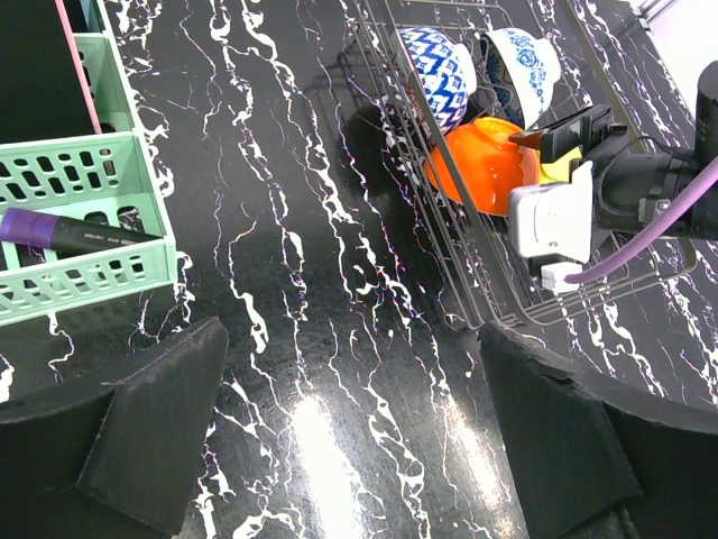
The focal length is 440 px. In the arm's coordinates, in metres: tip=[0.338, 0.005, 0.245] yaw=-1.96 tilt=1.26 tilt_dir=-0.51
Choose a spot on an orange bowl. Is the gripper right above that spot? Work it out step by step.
Orange bowl: pixel (495, 165)
Going straight down, the gripper lands at: (257, 394)
Offset right in the picture: about 0.177 m
Offset up in the picture: about 0.197 m
Picture right, in the arm's axes = (cos(yaw), sin(yaw)) = (cos(-1.96), sin(-1.96)) = (-0.379, -0.925)
Picture up, in the arm's axes = (-sin(yaw), cos(yaw)) = (0.925, -0.379)
Move = offset right * picture right + offset up * picture up = 0.177 * (-0.379, -0.925) + 0.197 * (0.925, -0.379) = (0.115, -0.238) m
Target = tip + move = (0.338, 0.005) + (0.115, -0.238) = (0.453, -0.233) m
Distance to move = sqrt(0.115^2 + (-0.238)^2) = 0.264 m
Lined up (within 0.02 m)? 0.264 >= 0.02, so no
